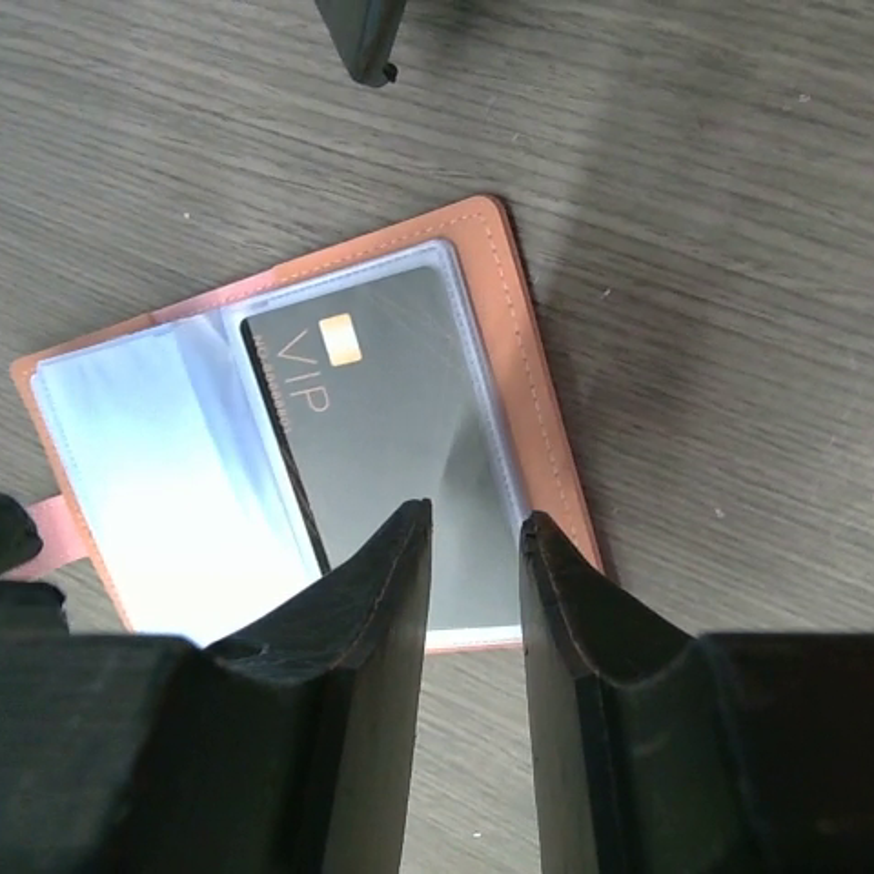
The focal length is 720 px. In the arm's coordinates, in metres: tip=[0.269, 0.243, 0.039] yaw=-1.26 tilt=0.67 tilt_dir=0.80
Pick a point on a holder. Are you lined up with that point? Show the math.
Holder: at (538, 392)
Where the gripper would land if lowered vertically: (500, 493)
Offset right in the picture ≈ 0.009 m
Offset up in the picture ≈ 0.024 m
Picture right, in the arm's axes = (cos(yaw), sin(yaw)) = (cos(-1.26), sin(-1.26)) = (0.306, -0.952)
Picture up, in the arm's axes = (-sin(yaw), cos(yaw)) = (0.952, 0.306)
Move = offset right × picture right + offset up × picture up = 0.009 × (0.306, -0.952) + 0.024 × (0.952, 0.306) = (0.026, -0.001) m
Target = tip + move = (0.269, 0.243) + (0.026, -0.001) = (0.295, 0.242) m
Length of the move = √(0.026² + (-0.001)²) = 0.026 m
Lined up (within 0.02 m)? 0.026 ≥ 0.02, so no
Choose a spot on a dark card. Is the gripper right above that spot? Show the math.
Dark card: at (383, 437)
Where the gripper would land if lowered vertically: (500, 493)
Offset right in the picture ≈ -0.029 m
Offset up in the picture ≈ 0.010 m
Picture right, in the arm's axes = (cos(yaw), sin(yaw)) = (cos(-1.26), sin(-1.26)) = (0.306, -0.952)
Picture up, in the arm's axes = (-sin(yaw), cos(yaw)) = (0.952, 0.306)
Move = offset right × picture right + offset up × picture up = -0.029 × (0.306, -0.952) + 0.010 × (0.952, 0.306) = (0.001, 0.031) m
Target = tip + move = (0.269, 0.243) + (0.001, 0.031) = (0.270, 0.274) m
Length of the move = √(0.001² + 0.031²) = 0.031 m
Lined up (within 0.02 m)? 0.031 ≥ 0.02, so no
